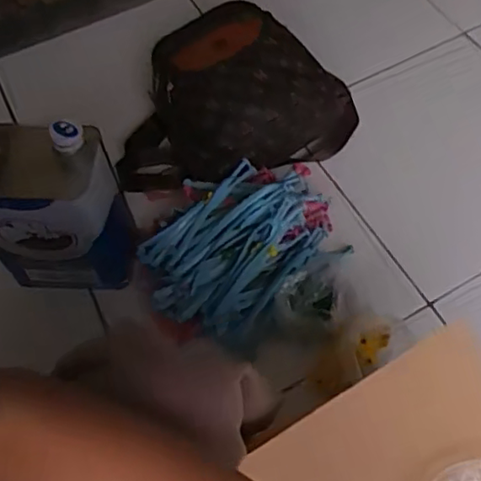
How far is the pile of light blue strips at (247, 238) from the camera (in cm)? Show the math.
Opposite edges: (304, 164), (172, 320)
Real span ≈ 28.6 cm
Span in the image = √((304 − 172)² + (320 − 164)²) = 204 px
Focal length ≈ 620 px
Distance from the camera = focal length × real span ÷ span in the image = 620 × 28.6 ÷ 204 = 86.9 cm
